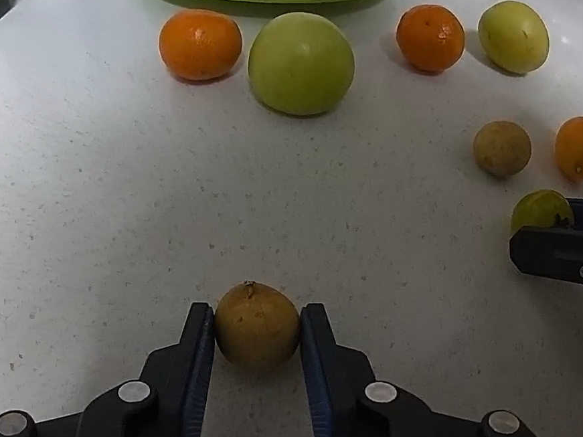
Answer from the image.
If this image had been mistakenly mirrored left-to-right, on which side of the brown fruit at <255, 316> would the small orange at <430, 35> appear, right or left?
[A] right [B] left
B
Would the small orange at <430, 35> have to move rightward in the image to sit directly above or below the brown fruit at <255, 316>?
[A] yes [B] no
B
